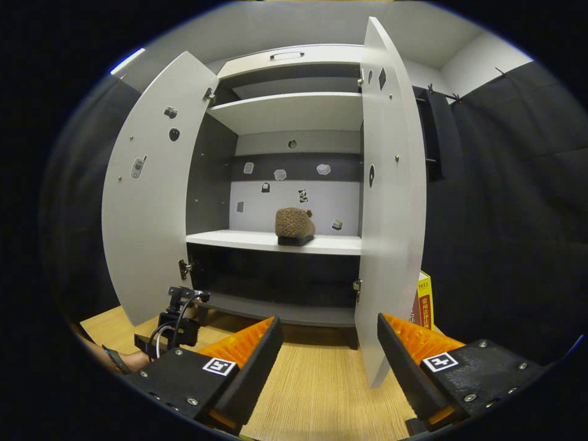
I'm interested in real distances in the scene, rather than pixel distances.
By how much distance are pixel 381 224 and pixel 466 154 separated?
3.212 ft

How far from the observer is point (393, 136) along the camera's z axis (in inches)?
7.58

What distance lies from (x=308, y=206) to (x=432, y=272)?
2.293 ft

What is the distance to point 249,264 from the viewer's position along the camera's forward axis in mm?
753

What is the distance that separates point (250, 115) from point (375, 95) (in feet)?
1.506

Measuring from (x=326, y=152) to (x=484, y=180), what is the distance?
793 millimetres

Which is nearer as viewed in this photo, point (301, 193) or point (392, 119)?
point (392, 119)

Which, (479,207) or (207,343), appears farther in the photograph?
(479,207)

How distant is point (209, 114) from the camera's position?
525 mm

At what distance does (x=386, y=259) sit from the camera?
0.218 m

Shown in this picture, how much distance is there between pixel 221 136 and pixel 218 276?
589 mm

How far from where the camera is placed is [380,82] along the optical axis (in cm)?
21.9

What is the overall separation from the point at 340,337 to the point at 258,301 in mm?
282

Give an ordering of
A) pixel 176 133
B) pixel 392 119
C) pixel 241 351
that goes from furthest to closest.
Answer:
pixel 176 133, pixel 392 119, pixel 241 351

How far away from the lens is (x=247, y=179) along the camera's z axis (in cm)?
76.2

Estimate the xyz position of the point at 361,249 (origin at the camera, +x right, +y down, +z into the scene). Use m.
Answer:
(0.148, 0.074, 0.411)

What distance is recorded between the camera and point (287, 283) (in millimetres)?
666

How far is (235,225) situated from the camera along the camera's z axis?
0.784 m

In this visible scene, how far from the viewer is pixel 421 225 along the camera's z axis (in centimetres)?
14.4

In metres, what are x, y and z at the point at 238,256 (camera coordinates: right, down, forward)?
(-0.228, 0.164, 0.758)

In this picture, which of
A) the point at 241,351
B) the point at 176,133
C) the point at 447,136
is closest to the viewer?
the point at 241,351

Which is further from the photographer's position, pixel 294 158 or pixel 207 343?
pixel 294 158

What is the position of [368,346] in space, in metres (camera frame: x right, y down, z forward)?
(0.115, 0.244, 0.245)
